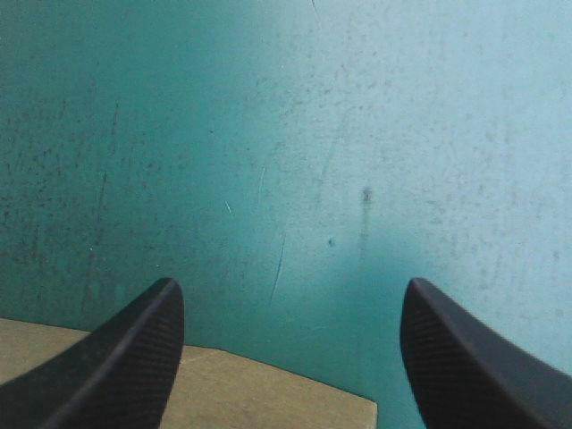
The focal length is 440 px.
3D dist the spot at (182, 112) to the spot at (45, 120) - 116 mm.
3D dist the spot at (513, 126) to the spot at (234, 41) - 195 mm.
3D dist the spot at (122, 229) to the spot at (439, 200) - 220 mm.
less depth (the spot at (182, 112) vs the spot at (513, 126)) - The spot at (513, 126).
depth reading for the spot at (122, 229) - 323 mm.
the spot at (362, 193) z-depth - 285 mm.
